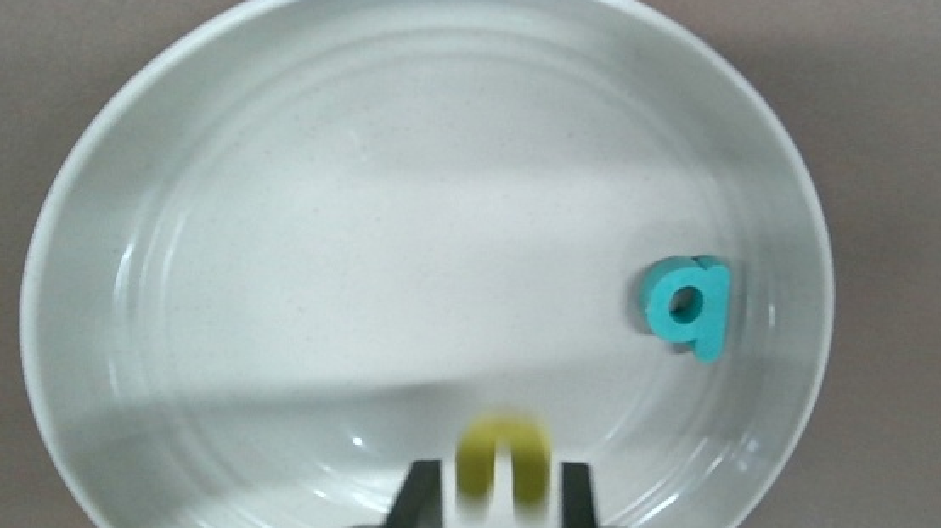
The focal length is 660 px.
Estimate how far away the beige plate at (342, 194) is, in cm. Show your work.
Actual span ≈ 19.4 cm
Opposite edges: (57, 178), (806, 422)
Span in the image = √((806 - 57)² + (422 - 178)²) = 788 px
Distance = focal length · actual span / span in the image = 660 · 19.4 / 788 = 16.2 cm
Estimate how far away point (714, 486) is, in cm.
20.7
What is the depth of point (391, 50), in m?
0.150
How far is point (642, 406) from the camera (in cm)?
20.4
